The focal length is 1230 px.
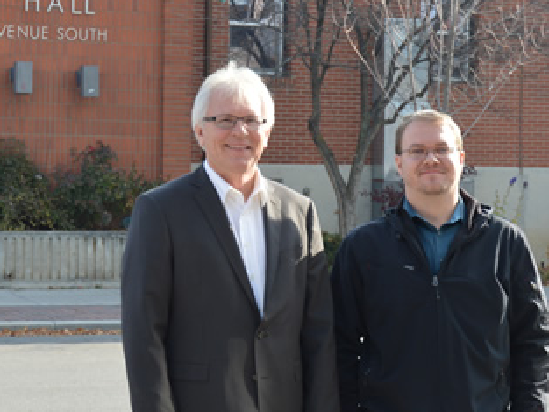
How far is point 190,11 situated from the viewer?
19.3 metres

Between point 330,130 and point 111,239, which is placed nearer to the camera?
point 111,239

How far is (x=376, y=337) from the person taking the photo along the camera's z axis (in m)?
3.80

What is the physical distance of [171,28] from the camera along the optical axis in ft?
62.8

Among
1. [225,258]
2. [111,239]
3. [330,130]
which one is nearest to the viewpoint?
[225,258]

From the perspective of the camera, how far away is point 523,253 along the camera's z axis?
3878mm

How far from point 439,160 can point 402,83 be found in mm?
16392

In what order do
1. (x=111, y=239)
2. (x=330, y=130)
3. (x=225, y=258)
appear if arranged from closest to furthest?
(x=225, y=258) < (x=111, y=239) < (x=330, y=130)

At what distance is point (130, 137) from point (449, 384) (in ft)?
51.2

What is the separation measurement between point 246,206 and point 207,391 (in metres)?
0.59

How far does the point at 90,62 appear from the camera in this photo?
1880 cm

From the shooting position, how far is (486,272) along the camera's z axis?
375 centimetres

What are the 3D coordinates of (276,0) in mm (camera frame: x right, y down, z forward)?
(26, -3351, 20099)

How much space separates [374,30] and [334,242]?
3217mm

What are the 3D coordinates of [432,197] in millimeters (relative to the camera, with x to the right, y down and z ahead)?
(489, -27, 3832)

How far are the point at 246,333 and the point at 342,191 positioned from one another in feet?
53.6

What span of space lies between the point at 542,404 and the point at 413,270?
0.57m

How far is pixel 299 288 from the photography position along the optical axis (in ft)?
12.2

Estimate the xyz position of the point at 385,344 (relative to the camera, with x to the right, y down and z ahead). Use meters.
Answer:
(0.34, 0.42, 3.77)

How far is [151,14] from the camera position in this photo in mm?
19118

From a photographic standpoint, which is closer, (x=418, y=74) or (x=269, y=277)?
(x=269, y=277)

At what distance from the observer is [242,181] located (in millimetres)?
3794
